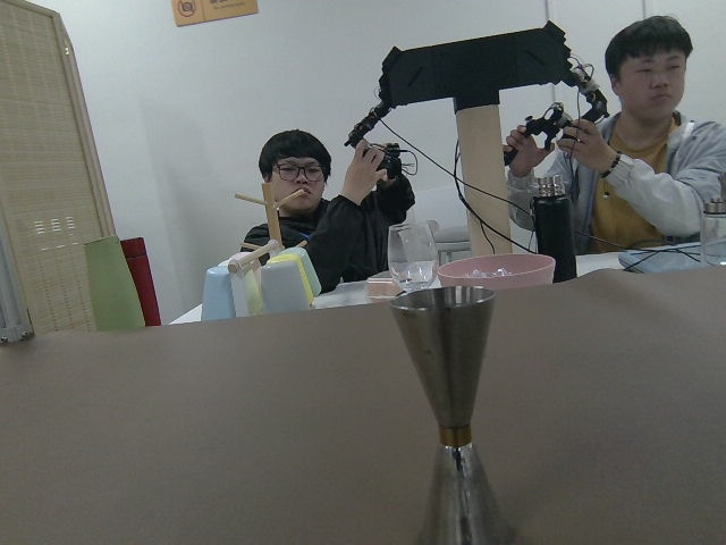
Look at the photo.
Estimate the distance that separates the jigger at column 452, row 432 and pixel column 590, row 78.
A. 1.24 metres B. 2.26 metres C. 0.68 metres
A. 1.24 metres
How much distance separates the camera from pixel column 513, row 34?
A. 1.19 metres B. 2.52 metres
A. 1.19 metres
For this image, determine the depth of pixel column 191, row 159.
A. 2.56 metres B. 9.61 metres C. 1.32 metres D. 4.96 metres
A. 2.56 metres
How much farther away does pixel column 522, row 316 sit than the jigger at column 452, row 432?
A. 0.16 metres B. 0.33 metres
B. 0.33 metres
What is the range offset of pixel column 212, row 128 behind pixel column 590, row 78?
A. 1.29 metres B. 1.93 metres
A. 1.29 metres
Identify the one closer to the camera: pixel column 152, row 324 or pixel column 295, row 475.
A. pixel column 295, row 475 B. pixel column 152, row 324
A. pixel column 295, row 475
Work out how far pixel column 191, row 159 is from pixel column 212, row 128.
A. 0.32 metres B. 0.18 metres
B. 0.18 metres
